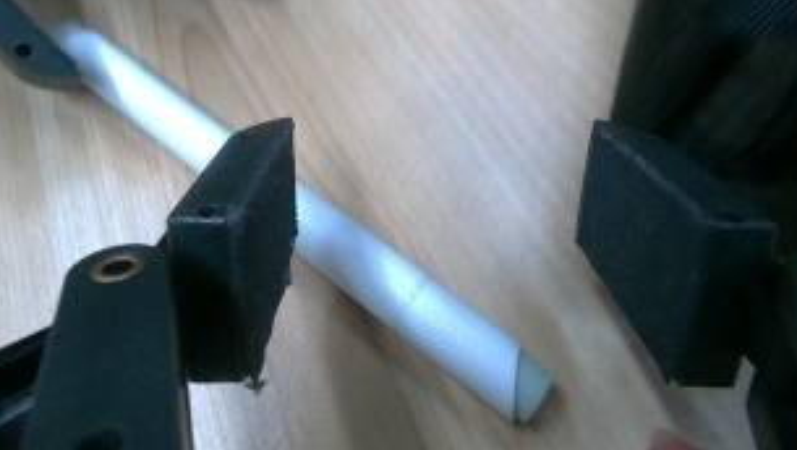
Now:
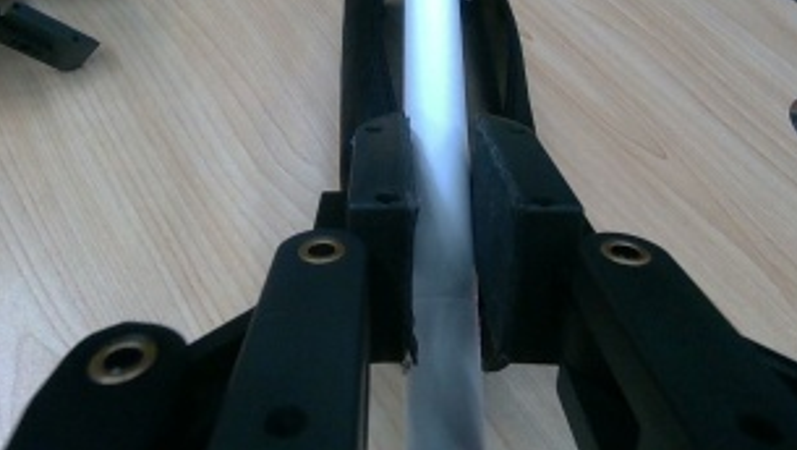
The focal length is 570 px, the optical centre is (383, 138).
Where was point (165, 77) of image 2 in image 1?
out of view
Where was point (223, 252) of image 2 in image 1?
[546, 97]
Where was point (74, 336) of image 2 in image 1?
[331, 196]
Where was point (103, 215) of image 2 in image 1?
[357, 36]
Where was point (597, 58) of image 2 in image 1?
out of view
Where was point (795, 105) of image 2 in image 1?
out of view
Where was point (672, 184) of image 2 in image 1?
out of view
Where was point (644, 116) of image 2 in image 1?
out of view
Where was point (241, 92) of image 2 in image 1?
out of view
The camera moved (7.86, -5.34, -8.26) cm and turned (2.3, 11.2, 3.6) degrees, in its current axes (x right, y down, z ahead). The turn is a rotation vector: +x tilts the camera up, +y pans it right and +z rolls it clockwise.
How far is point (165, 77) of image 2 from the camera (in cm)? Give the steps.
Match in image 1: out of view, so can't triangulate
Depth ≈ 28.6 cm
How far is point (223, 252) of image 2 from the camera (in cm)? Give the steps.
Match in image 1: (546, 97)
Lens distortion: small
With the camera's turn undone = (546, 97) rotated by (-2.3, -11.2, -3.6) degrees = (428, 115)
Parallax in x = 428 - 223 = 205 px
Pixels from centre = 428 - 383 = 45 px
Depth = (focal length × move right - pixels from centre × move ahead) / parallax = (570 × 7.86 - 45 × (-8.26)) / 205 = (4480.2 - (-371.7)) / 205 = 4851.9 / 205 = 23.7 cm
